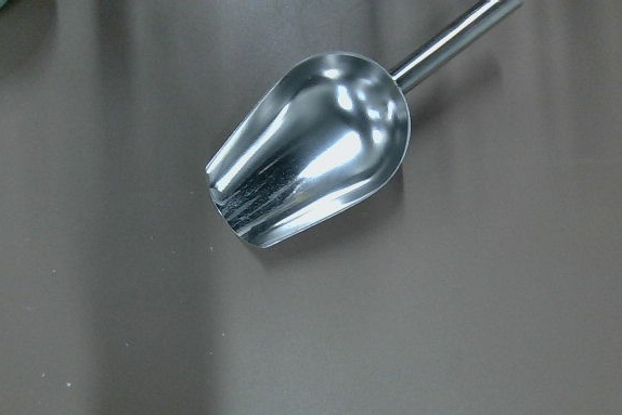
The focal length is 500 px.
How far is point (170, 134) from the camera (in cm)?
36.4
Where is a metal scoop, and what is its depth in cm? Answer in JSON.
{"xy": [322, 141], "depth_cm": 34.2}
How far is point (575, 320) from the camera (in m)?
0.368
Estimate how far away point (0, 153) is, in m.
0.363
